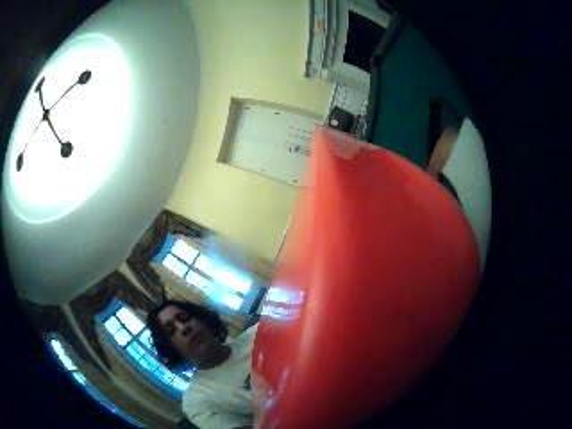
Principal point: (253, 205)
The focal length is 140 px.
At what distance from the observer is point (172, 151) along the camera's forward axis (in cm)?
272.7

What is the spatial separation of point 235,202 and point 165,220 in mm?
1558

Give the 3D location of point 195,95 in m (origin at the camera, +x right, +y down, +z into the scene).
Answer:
(-1.334, -2.539, 2.498)

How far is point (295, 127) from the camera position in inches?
98.38

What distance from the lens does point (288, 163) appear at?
267.5 cm

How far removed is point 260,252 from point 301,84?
3.24m

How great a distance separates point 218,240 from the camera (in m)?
2.64

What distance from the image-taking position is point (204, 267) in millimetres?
2882

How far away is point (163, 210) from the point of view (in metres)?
2.79

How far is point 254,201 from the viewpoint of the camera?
8.830ft

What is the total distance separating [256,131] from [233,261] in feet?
8.72

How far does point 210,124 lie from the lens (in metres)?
2.74

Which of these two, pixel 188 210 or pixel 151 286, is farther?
pixel 188 210

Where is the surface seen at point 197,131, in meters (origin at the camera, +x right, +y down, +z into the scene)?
(-1.319, -1.747, 2.881)

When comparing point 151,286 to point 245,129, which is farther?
point 245,129

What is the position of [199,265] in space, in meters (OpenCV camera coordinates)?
(-1.247, 1.391, 2.902)

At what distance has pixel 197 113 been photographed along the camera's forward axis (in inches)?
107.98

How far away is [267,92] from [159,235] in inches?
138.33

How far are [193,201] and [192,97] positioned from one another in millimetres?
2415

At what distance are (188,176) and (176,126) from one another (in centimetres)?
119.2
